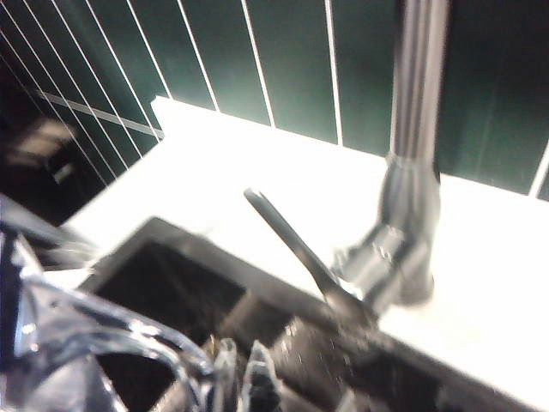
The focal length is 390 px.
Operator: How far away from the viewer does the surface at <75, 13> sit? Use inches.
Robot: 18.4 inches.
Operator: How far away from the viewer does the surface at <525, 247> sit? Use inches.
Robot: 11.8 inches.
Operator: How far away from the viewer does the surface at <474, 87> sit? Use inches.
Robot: 9.8 inches.
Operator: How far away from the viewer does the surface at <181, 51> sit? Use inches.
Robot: 15.8 inches.
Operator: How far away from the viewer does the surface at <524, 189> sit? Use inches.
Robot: 11.0 inches.
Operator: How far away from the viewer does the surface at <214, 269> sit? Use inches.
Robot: 14.2 inches.
